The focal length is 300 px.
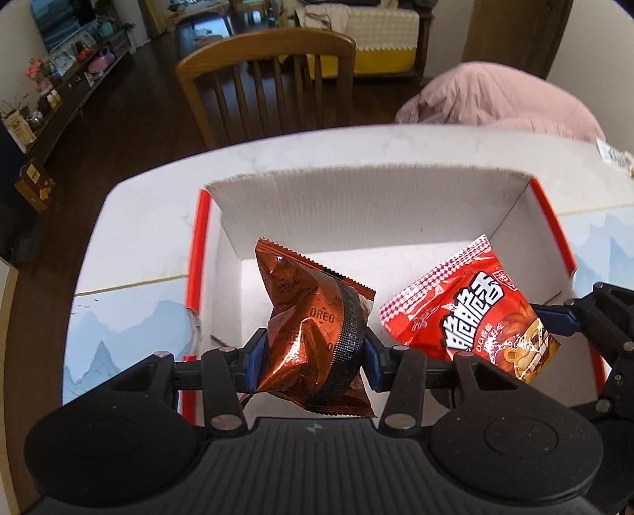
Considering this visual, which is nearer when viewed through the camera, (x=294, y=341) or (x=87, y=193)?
(x=294, y=341)

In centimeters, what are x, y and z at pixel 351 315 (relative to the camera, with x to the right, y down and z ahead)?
(1.8, 2.4, 13.6)

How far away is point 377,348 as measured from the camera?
11.6cm

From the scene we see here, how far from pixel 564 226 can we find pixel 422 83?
184.9cm

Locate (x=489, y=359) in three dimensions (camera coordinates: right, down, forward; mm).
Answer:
(106, 58, 150)

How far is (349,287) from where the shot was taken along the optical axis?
0.151 m

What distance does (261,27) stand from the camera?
2567 millimetres

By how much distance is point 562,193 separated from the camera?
333 millimetres

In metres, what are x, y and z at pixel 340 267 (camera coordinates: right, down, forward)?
(0.027, 0.004, 0.290)

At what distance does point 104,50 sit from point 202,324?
3927 mm

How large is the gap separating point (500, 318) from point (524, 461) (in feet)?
0.471

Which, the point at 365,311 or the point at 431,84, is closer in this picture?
the point at 365,311

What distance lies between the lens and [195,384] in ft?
0.295

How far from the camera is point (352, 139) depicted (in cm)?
37.9

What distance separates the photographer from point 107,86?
2.232 meters

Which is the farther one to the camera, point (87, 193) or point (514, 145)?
point (87, 193)

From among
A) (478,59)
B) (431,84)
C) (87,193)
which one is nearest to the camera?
(431,84)

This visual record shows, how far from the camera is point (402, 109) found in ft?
2.225

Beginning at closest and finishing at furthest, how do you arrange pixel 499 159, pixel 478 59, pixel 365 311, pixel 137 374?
pixel 137 374
pixel 365 311
pixel 499 159
pixel 478 59

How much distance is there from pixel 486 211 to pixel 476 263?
99 millimetres

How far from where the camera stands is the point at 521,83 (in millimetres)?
463

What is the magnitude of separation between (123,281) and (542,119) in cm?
85.4

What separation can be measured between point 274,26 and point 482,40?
170.3cm
